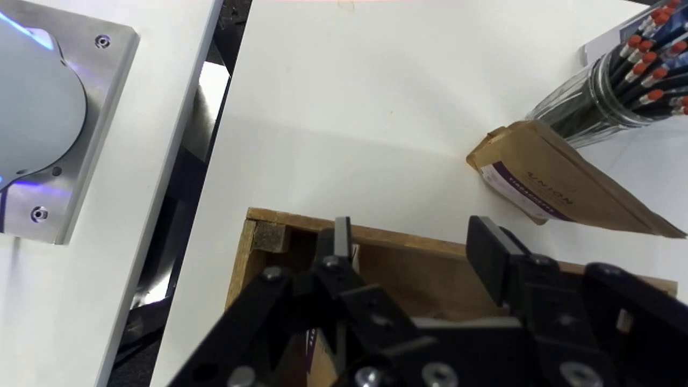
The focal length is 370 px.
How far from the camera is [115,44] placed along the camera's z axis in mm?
423

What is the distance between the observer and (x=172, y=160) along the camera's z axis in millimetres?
428

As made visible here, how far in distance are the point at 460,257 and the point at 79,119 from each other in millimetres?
412

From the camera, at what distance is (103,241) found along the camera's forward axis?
0.397 metres

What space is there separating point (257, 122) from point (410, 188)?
7.87 inches

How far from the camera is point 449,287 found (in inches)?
16.67

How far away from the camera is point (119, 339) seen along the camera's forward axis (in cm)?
40.1

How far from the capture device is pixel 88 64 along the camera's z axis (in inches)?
16.41

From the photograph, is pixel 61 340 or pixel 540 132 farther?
pixel 61 340

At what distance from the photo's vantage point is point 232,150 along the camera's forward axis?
43.4cm

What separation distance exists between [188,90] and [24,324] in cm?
30.1

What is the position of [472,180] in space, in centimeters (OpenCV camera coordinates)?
(16.4, -1.5, 44.8)

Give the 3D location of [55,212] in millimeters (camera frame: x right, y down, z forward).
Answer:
(-299, 20, 389)

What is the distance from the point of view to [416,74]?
18.24 inches

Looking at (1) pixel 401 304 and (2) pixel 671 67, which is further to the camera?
(1) pixel 401 304

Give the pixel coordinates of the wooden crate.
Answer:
(392, 237)

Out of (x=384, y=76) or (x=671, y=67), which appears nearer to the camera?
(x=671, y=67)

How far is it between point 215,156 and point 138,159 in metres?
0.083
